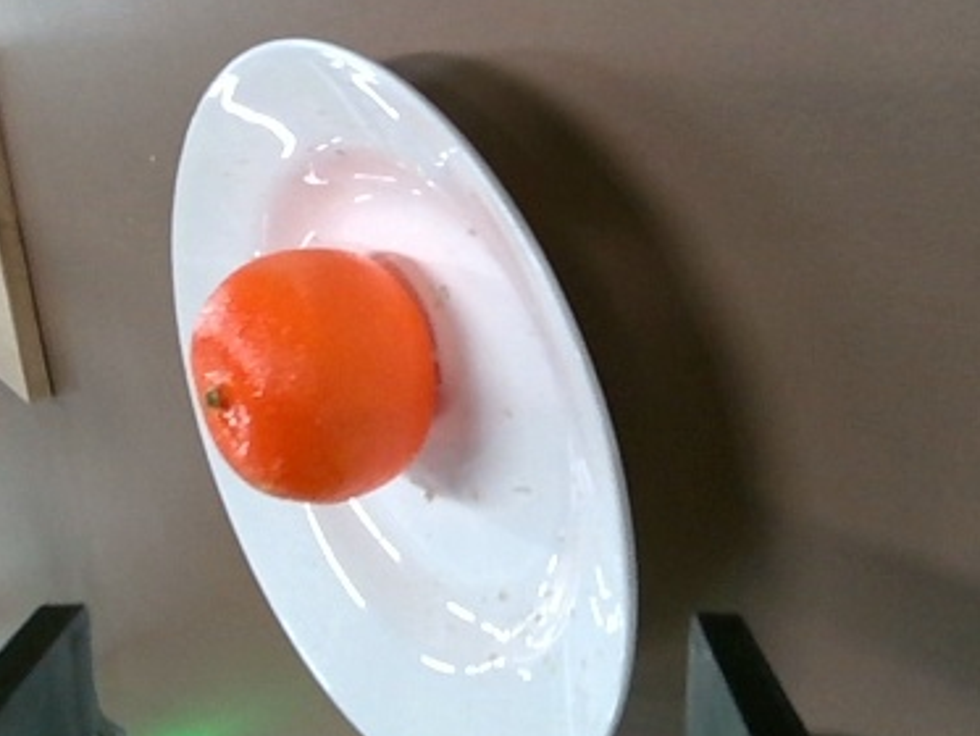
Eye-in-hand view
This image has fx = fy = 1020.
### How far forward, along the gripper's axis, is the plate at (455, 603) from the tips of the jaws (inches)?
approx. 5.9 in

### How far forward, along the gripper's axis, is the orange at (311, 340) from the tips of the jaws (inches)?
approx. 4.3 in

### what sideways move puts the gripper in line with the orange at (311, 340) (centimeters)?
left: 2.9 cm

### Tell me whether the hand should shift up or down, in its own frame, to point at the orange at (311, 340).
up

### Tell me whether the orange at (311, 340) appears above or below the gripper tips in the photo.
above

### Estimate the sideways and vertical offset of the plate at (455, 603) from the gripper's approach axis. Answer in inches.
right: 0.3 in / down: 2.5 in

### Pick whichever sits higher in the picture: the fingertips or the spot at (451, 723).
the fingertips

